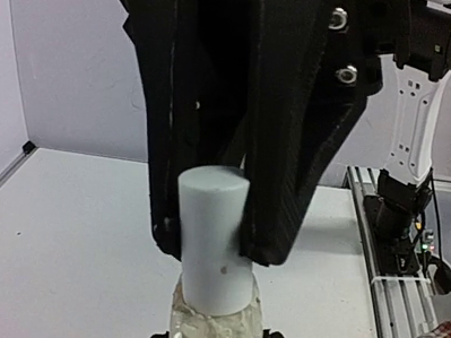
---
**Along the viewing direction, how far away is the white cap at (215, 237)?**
~77 mm

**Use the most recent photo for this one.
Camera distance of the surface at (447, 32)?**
~353 mm

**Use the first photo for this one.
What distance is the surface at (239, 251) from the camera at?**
~80 mm

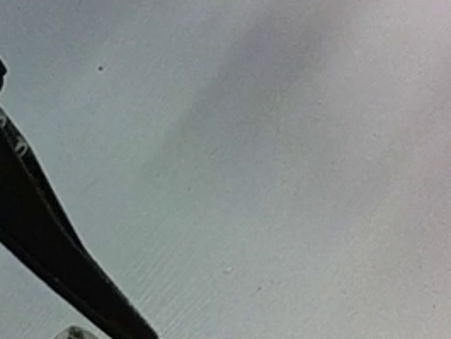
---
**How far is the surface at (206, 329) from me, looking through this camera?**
~362 mm

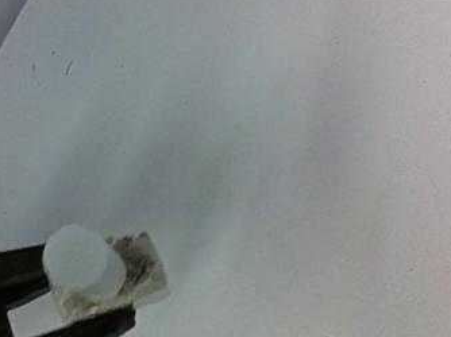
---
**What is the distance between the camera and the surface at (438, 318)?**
~393 mm

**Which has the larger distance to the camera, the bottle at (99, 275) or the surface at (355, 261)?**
the surface at (355, 261)

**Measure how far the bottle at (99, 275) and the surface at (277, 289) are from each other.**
~322 mm

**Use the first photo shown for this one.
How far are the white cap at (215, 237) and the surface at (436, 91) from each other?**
~440 mm

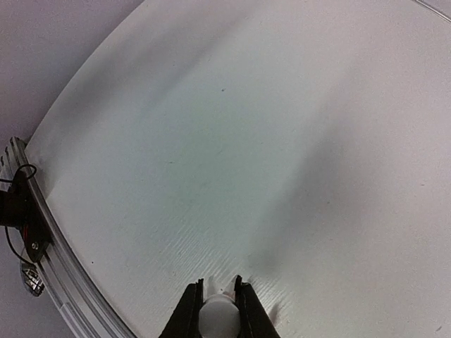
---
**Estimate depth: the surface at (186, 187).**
~290 mm

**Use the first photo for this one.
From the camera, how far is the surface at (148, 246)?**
~607 mm

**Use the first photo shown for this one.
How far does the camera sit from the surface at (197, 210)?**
~76 mm

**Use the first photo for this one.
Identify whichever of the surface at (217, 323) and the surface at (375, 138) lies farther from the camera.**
the surface at (375, 138)

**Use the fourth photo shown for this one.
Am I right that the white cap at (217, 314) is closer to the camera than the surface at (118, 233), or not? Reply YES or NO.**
YES

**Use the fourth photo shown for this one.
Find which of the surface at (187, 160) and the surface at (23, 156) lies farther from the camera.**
the surface at (23, 156)

